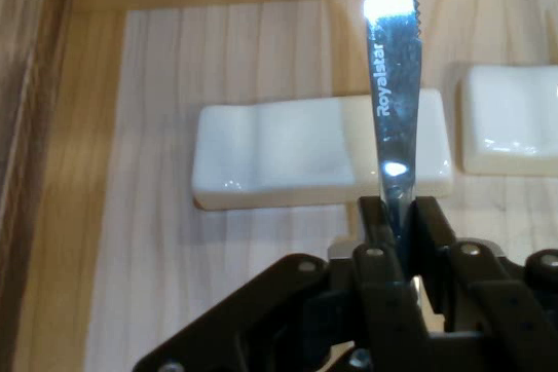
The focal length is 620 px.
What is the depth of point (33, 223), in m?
0.174
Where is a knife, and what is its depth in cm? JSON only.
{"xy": [391, 1], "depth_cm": 17.1}
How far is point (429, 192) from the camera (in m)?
0.247
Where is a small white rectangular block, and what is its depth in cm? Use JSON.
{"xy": [527, 124], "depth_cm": 24.4}
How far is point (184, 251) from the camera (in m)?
0.265
